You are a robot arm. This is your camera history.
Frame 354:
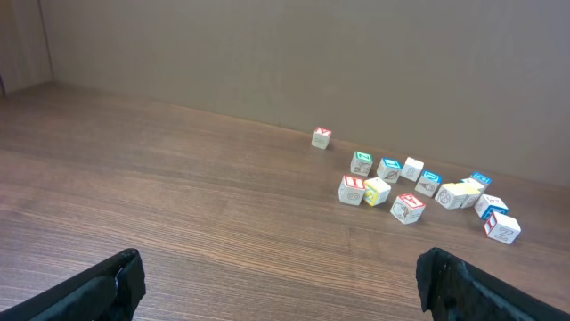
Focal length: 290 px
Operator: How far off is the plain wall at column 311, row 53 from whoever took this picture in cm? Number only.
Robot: 55.8
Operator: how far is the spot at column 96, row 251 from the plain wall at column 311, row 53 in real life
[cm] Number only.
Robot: 46.8
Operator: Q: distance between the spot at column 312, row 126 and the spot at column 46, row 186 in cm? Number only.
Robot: 46.0
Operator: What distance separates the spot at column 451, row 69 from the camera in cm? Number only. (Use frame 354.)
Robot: 54.7
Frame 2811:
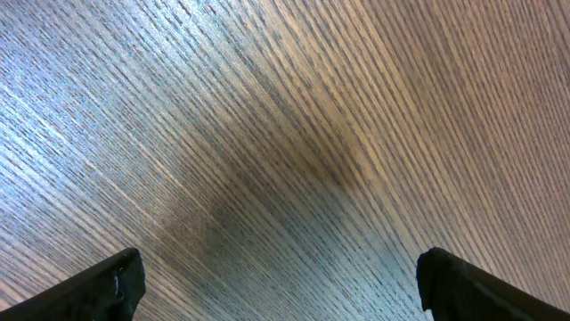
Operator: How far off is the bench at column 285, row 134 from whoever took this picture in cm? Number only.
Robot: 10.6
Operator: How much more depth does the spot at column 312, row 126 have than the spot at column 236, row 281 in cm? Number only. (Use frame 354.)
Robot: 34.7
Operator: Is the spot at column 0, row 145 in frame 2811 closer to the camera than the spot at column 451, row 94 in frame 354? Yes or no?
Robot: Yes.
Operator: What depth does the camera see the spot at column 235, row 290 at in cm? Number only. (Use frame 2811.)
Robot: 11.8
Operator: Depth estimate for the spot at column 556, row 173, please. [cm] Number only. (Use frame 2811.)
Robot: 13.2
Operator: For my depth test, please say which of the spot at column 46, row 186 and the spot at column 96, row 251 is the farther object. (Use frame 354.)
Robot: spot at column 46, row 186
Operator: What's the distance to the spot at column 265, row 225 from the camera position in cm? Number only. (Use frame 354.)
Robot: 36.0
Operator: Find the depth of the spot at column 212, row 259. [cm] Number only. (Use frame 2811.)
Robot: 11.3
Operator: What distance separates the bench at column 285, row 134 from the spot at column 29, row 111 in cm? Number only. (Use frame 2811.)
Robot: 8.2
